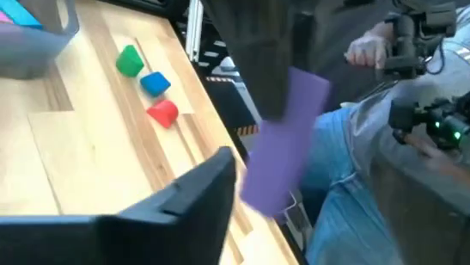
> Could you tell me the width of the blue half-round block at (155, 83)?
Around 0.033 m.
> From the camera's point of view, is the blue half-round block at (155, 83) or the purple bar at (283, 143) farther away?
The blue half-round block.
